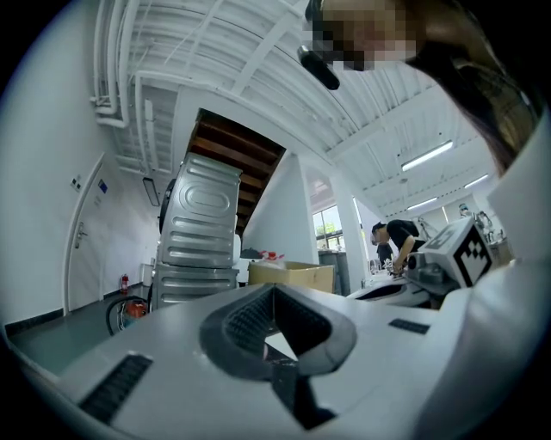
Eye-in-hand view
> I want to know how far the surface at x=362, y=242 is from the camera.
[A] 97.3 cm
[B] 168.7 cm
[B]
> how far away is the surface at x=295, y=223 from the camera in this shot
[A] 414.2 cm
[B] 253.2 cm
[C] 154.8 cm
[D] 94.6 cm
[C]
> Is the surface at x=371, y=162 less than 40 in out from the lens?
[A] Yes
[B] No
[B]
